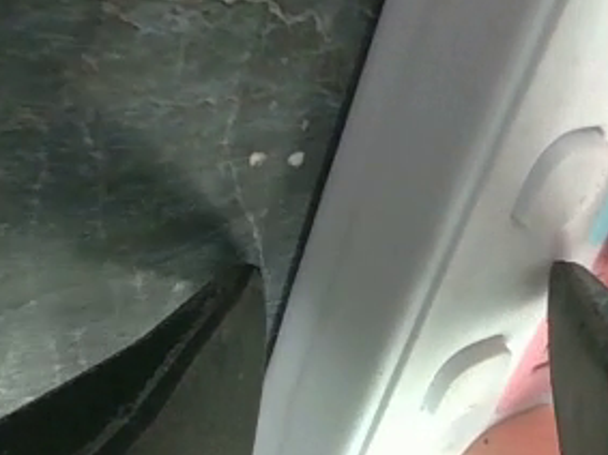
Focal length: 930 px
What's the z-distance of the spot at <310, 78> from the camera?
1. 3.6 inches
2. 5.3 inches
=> 2
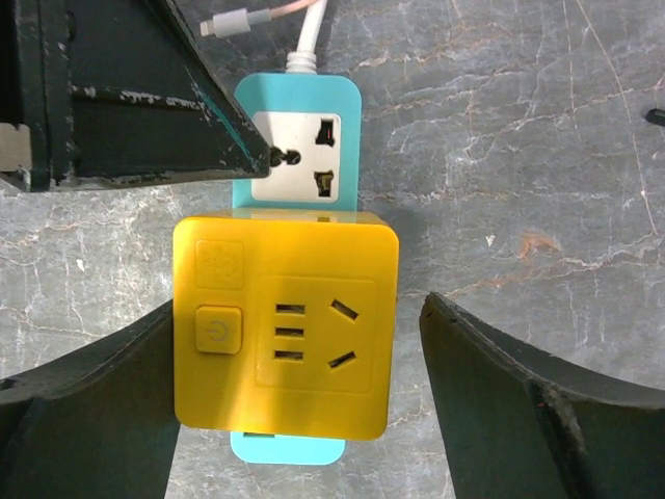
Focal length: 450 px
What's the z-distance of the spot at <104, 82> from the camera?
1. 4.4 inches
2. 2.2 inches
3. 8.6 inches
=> 1
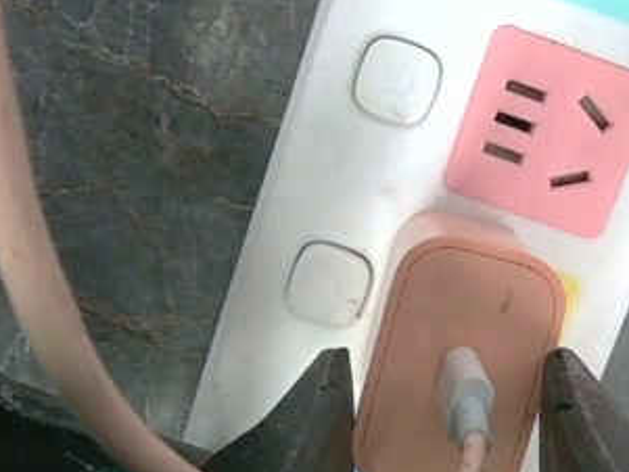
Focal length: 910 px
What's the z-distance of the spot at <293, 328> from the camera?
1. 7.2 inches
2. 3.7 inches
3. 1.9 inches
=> 1
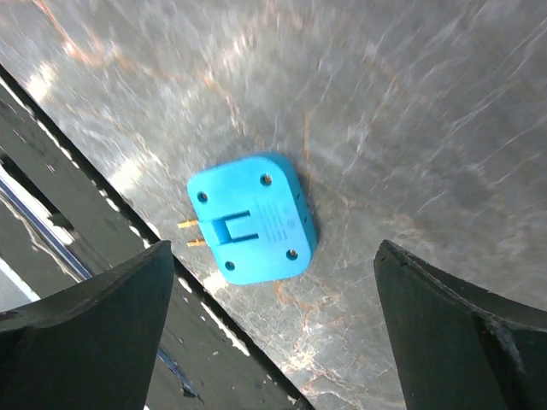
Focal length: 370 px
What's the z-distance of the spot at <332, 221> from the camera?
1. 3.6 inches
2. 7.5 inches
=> 2
